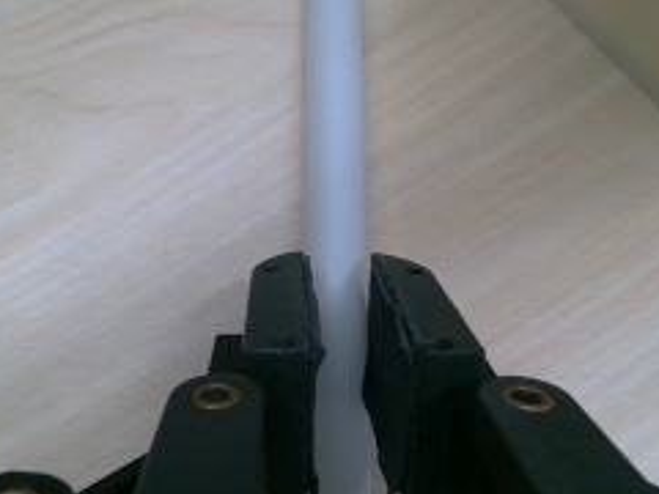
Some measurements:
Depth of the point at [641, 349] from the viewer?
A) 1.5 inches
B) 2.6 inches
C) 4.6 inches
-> C) 4.6 inches
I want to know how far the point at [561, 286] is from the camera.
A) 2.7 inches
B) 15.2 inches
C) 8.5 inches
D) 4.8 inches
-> D) 4.8 inches
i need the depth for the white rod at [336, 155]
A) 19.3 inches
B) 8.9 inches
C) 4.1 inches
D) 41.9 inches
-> C) 4.1 inches
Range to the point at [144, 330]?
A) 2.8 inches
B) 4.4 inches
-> B) 4.4 inches
